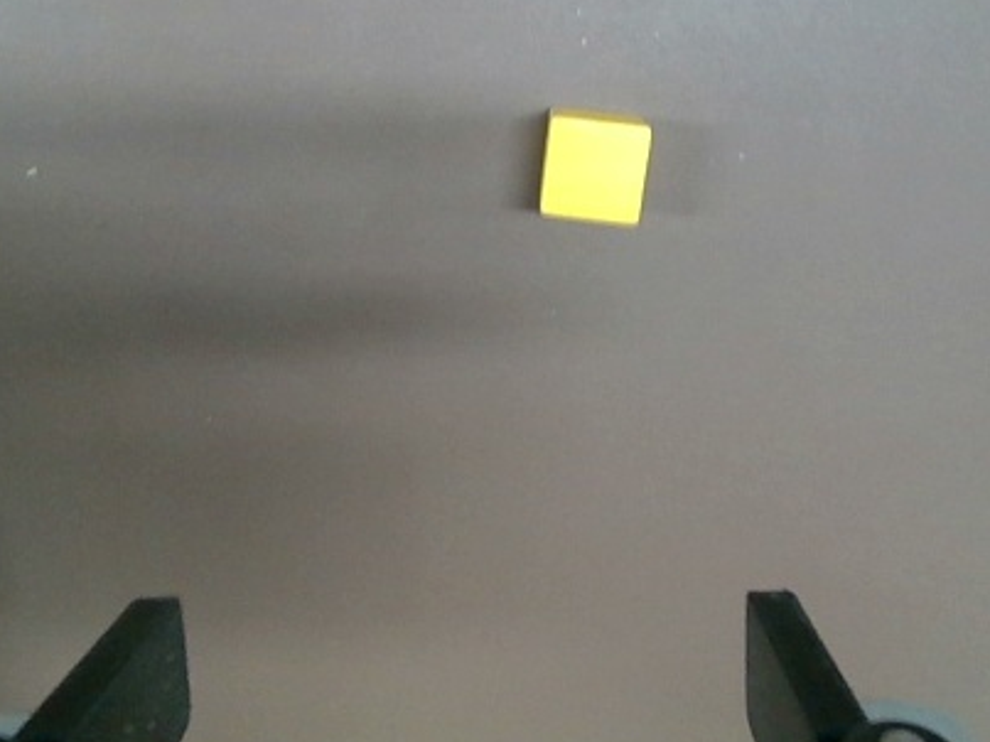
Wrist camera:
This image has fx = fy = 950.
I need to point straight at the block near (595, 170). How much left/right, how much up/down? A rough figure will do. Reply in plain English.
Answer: The gripper is lined up with the block near (595, 170) once it moves 5 centimeters to the right and 7 centimeters up.
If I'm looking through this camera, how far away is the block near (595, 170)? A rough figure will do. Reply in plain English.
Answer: Measured from the camera, the block near (595, 170) is 47 centimeters away.
